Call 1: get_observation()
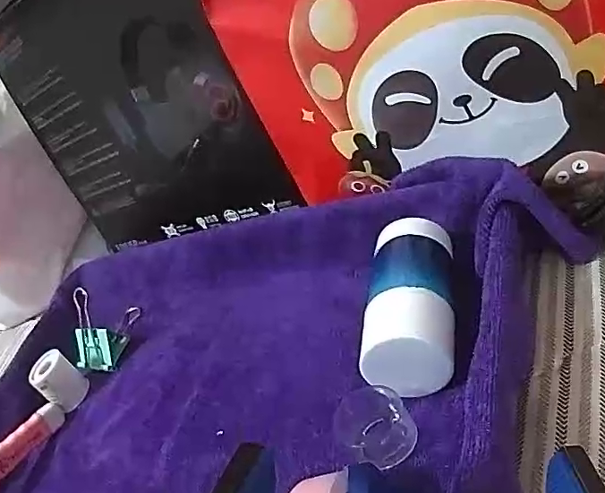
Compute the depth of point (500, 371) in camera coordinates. The depth is 6.4 in.
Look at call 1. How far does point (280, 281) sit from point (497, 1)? Close to 7.4 in.
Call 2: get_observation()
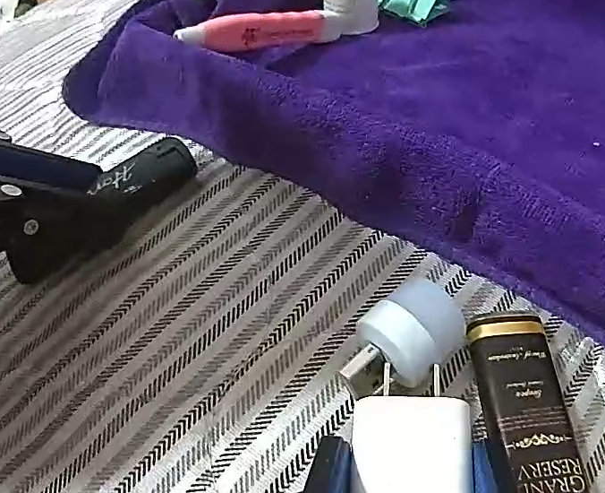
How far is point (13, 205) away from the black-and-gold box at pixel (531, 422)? I get 6.2 in.
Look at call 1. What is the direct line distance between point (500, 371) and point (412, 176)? Approximately 5.2 in.
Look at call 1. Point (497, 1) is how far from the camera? It's about 8.3 in away.
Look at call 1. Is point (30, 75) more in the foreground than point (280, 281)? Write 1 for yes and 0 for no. 0
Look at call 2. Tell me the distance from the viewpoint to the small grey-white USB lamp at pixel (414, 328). Roughly 5.2 in.
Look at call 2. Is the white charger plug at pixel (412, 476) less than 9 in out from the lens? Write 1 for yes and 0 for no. 1
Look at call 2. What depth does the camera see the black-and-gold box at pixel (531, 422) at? About 4.8 in.
